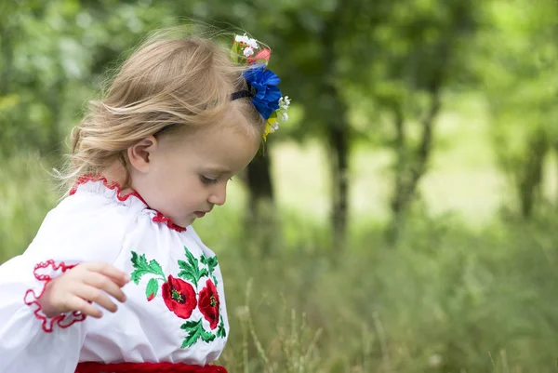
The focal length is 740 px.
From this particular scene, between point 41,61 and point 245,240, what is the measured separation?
191cm

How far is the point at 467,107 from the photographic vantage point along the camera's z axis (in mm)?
9781

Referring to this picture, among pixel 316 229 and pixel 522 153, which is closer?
pixel 316 229

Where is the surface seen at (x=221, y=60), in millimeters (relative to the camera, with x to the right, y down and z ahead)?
(-145, -319, 1872)

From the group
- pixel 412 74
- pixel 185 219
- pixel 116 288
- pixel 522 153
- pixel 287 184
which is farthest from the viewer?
pixel 287 184

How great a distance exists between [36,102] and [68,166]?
2.63m

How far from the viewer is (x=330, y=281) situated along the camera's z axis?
14.7ft

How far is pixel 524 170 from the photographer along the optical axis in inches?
354

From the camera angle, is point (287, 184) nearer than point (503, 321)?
No

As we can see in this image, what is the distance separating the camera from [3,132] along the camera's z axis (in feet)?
12.9

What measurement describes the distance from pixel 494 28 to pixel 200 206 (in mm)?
7288

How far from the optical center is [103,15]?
4633 mm

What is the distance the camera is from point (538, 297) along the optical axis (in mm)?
3926

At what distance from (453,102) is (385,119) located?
2.71 ft

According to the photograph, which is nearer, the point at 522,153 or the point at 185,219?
the point at 185,219

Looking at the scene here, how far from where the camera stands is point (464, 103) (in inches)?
388

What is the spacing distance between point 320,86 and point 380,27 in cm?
116

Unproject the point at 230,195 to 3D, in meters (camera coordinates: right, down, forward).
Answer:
(-0.39, 0.07, 5.90)

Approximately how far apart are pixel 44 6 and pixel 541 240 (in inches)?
128

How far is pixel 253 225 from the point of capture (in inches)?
235

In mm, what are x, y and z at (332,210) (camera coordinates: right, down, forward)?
(586, 265, 8062)

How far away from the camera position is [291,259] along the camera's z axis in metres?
5.26

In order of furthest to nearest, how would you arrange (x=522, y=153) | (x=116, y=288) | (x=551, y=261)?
(x=522, y=153) → (x=551, y=261) → (x=116, y=288)
